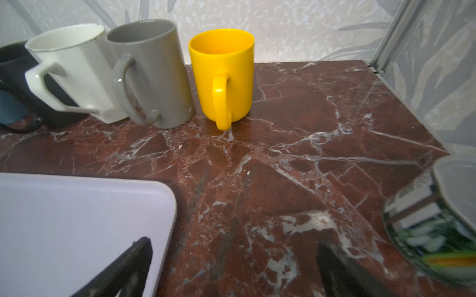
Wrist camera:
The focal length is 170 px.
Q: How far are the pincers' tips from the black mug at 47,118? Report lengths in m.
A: About 0.343 m.
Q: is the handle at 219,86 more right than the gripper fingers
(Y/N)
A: N.
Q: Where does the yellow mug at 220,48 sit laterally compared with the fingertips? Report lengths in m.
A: Left: 0.012 m.
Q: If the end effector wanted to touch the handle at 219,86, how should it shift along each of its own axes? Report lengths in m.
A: Left: 0.011 m; up: 0.065 m; forward: 0.122 m.
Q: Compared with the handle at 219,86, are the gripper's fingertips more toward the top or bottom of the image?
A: Bottom.
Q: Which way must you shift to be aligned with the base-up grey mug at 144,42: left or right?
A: Left.
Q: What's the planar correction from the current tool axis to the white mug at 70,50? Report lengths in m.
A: Left: 0.176 m; up: 0.097 m.
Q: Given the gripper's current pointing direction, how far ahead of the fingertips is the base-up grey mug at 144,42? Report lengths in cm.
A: About 14.1 cm.
